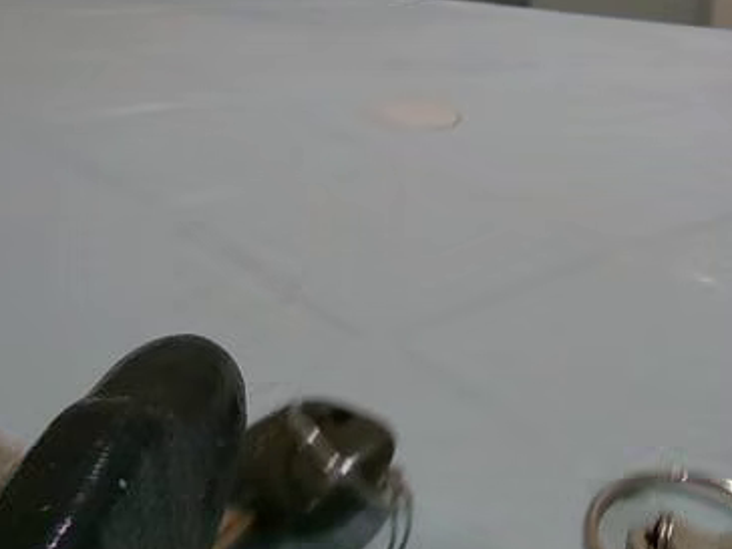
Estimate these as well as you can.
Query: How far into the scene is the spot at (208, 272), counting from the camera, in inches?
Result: 10.8in from the camera.
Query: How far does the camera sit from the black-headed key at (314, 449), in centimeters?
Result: The camera is 17.3cm from the black-headed key at (314, 449).
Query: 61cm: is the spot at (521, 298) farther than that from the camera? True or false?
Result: False.
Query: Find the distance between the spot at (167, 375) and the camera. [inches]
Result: 3.5in from the camera.
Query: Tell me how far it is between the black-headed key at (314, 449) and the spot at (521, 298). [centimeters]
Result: 12.0cm
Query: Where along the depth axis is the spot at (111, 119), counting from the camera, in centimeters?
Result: The depth is 40.5cm.
